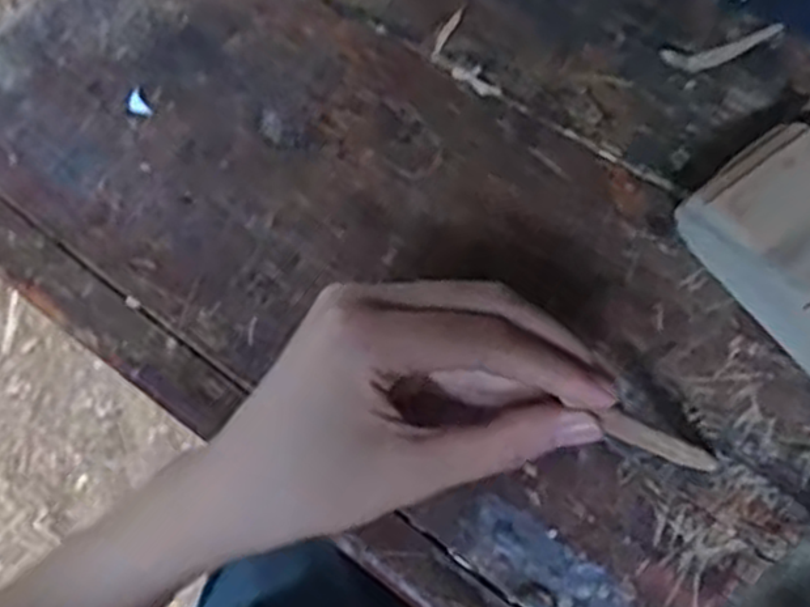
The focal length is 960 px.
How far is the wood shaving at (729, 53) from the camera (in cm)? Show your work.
Opposite edges: (660, 59), (783, 31)
Actual span ~ 5.6 cm
Span in the image = sqrt((783 - 660)**2 + (59 - 31)**2) = 126 px
Distance from the camera = focal length * actual span / span in the image = 960 * 5.6 / 126 = 42.7 cm
